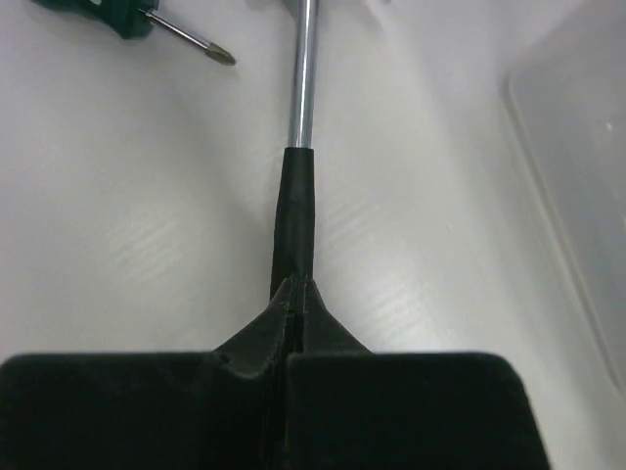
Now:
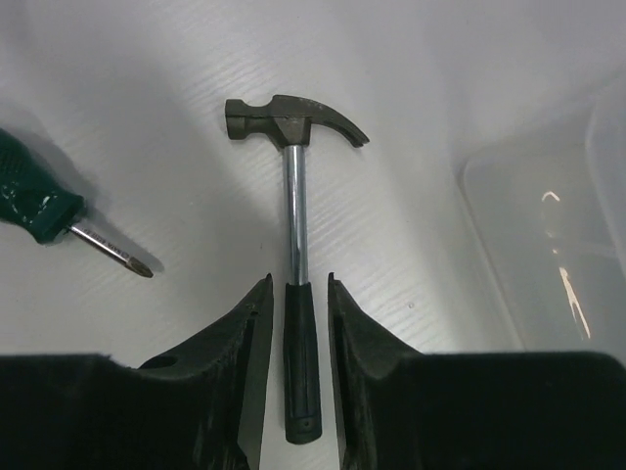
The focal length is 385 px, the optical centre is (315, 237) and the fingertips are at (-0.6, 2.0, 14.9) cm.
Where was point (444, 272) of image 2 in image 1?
[487, 197]
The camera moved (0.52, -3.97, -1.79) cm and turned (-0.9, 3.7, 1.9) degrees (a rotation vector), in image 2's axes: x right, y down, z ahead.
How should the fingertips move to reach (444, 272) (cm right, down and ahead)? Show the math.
Same point in image 1: (487, 197)
Lens distortion: small
With the camera's turn undone = (487, 197) rotated by (0.9, -3.7, -1.9) degrees = (457, 187)
Disparity in y = 187 - 272 = -85 px
Pixels from centre = 187 - 237 = -50 px
Depth = (focal length * move down - pixels from centre * move ahead) / disparity = (385 * (-3.97) - (-50) * (-1.79)) / (-85) = (-1528.45 - 89.5) / (-85) = -1617.95 / (-85) = 19.0 cm
Right of the camera = (x - centre x) * depth / focal length = (444 - 315) * 19.0 / 385 = 6.4 cm
Down from the camera = (y - centre y) * depth / focal length = (272 - 237) * 19.0 / 385 = 1.7 cm
Offset = (right, down, depth) - fingertips = (6.4, 1.7, 19.0) - (-0.6, 2.0, 14.9) = (7.0, -0.3, 4.1) cm
Would the fingertips close on that exact spot? no
